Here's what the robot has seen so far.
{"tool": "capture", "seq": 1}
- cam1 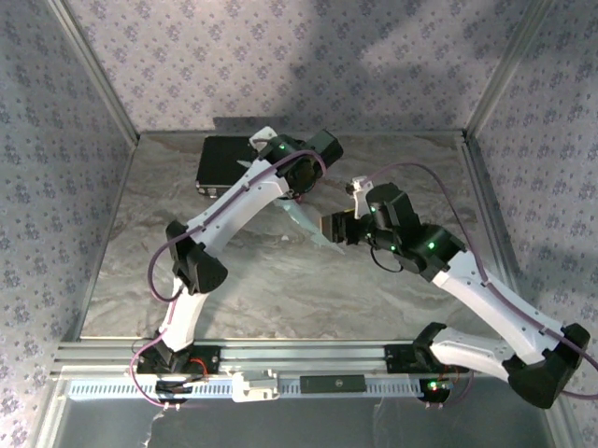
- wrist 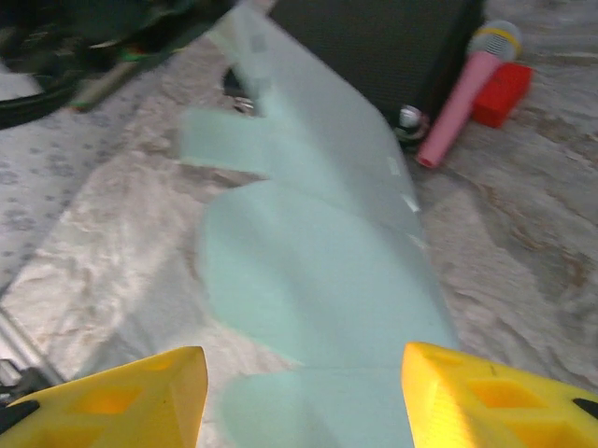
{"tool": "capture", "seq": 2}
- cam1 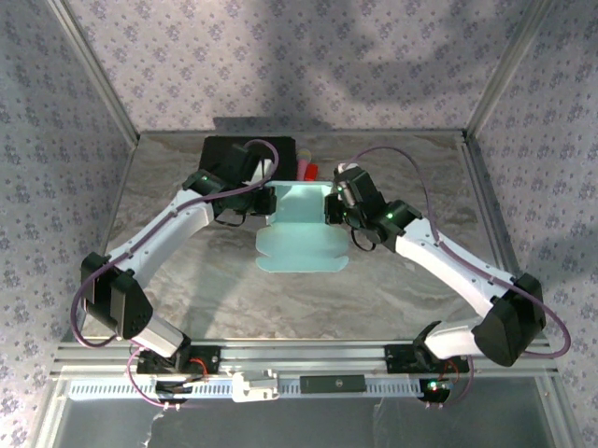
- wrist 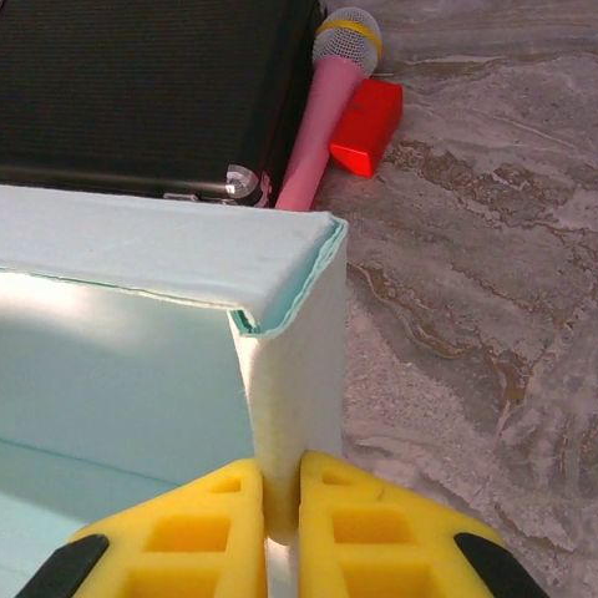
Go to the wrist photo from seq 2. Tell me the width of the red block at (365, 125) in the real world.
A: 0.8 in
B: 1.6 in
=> B: 1.6 in
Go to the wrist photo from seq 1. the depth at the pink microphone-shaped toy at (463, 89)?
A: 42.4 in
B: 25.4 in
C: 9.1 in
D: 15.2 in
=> D: 15.2 in
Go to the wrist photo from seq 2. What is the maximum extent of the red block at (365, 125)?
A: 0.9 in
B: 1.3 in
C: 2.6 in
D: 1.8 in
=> C: 2.6 in
